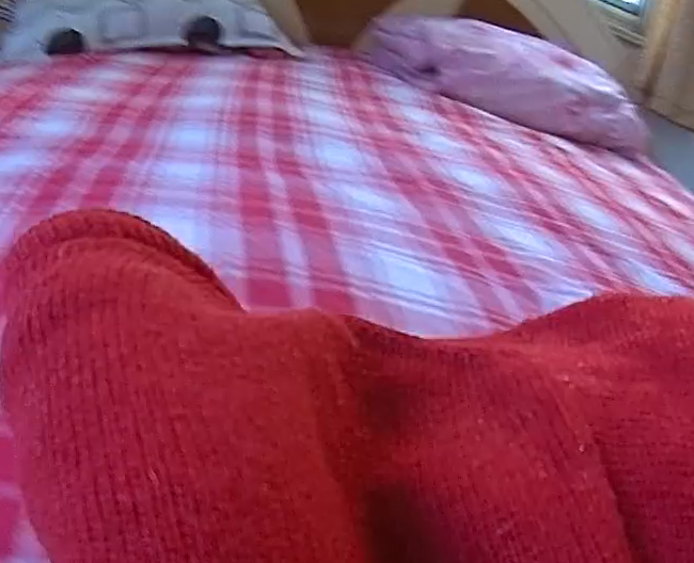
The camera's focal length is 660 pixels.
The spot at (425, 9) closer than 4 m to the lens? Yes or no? Yes
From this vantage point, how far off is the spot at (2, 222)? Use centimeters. 43.8 cm
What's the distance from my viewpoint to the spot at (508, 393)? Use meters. 0.158 m
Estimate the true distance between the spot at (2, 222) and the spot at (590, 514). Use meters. 0.446 m
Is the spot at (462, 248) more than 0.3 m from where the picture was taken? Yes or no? Yes
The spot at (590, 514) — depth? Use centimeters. 12.6 cm
